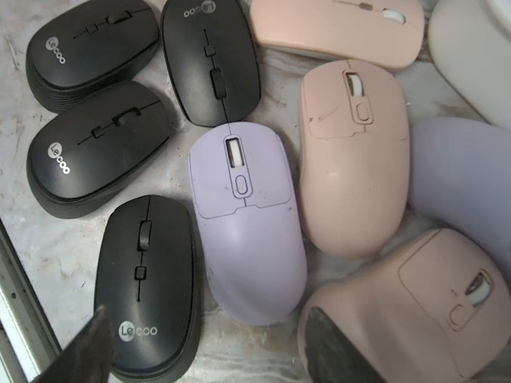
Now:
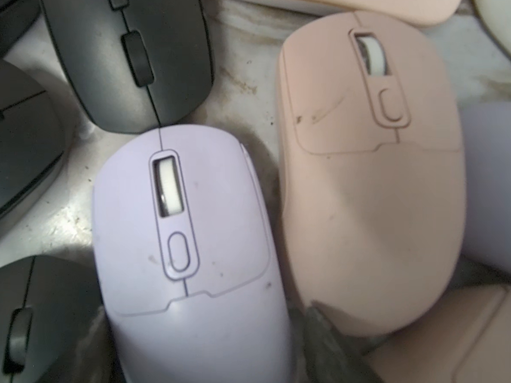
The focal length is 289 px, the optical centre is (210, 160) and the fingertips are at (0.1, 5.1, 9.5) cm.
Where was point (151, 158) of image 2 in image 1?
[224, 138]
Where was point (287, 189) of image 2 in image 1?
[303, 158]
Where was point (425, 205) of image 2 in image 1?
[381, 167]
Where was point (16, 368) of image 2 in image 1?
[143, 250]
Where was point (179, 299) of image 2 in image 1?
[241, 207]
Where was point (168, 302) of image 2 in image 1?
[235, 209]
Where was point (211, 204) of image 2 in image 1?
[259, 162]
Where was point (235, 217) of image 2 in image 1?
[273, 170]
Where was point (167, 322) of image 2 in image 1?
[234, 219]
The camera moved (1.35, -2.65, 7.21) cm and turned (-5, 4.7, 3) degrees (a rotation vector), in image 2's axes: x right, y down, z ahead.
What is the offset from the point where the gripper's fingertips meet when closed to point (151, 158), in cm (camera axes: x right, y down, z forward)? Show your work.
In image 1: (224, 138)
Lens distortion: small
Without the rotation = (224, 138) rotated by (5, -4.7, -3) degrees = (198, 112)
Disparity in x = 198 - 151 = 47 px
Pixels from centre = 198 - 210 = -12 px
Depth = (focal length · move right - pixels from centre · move ahead) / disparity = (289 · 1.35 - (-12) · 7.21) / 47 = (390.15 - (-86.52)) / 47 = 476.67 / 47 = 10.1 cm
Right of the camera = (x - centre x) · depth / focal length = (151 - 210) · 10.1 / 289 = -2.1 cm
Down from the camera = (y - centre y) · depth / focal length = (158 - 160) · 10.1 / 289 = -0.1 cm
Offset = (right, down, depth) - fingertips = (-2.1, -0.1, 10.1) - (0.1, 5.1, 9.5) = (-2.2, -5.2, 0.6) cm
If I closed now, would that point be between the fingertips? no
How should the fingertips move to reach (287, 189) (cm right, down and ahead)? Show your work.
In image 1: (303, 158)
Lens distortion: small
Without the rotation = (303, 158) rotated by (5, -4.7, -3) degrees = (277, 129)
Disparity in y = 129 - 189 = -60 px
Pixels from centre = 129 - 160 = -31 px
Depth = (focal length · move down - pixels from centre · move ahead) / disparity = (289 · (-2.65) - (-31) · 7.21) / (-60) = (-765.85 - (-223.51)) / (-60) = -542.34 / (-60) = 9.0 cm
Right of the camera = (x - centre x) · depth / focal length = (287 - 210) · 9.0 / 289 = 2.4 cm
Down from the camera = (y - centre y) · depth / focal length = (189 - 160) · 9.0 / 289 = 0.9 cm
Offset = (right, down, depth) - fingertips = (2.4, 0.9, 9.0) - (0.1, 5.1, 9.5) = (2.3, -4.2, -0.5) cm
If I closed now, would that point be between the fingertips? no
